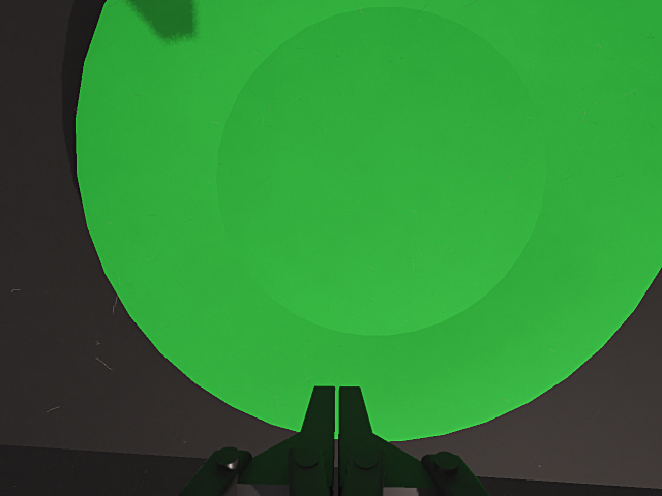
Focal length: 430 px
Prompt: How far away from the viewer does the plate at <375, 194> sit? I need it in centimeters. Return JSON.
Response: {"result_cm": 20.0}

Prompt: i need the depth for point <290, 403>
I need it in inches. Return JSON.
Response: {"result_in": 8.8}

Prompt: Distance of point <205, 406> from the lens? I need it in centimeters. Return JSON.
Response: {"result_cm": 24.2}

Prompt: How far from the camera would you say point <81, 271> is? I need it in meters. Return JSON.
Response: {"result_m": 0.216}

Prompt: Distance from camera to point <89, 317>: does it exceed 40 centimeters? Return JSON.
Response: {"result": false}

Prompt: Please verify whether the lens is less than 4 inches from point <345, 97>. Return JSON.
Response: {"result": false}

